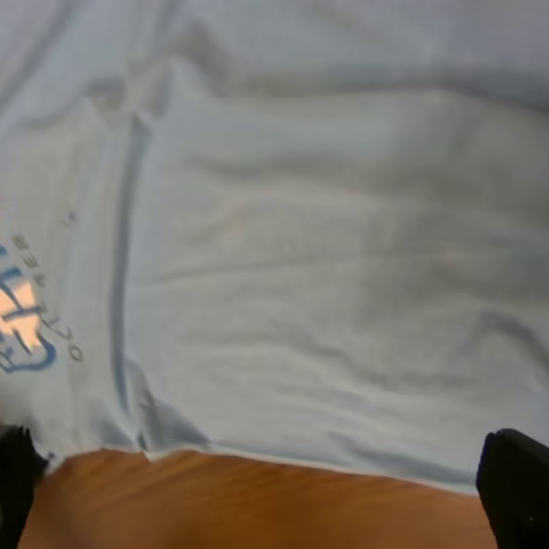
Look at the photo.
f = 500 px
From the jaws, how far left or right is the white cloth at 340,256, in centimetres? right by 4.4
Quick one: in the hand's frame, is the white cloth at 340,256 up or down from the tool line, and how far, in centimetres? down by 3.1
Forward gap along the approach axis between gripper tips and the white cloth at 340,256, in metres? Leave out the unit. 0.172
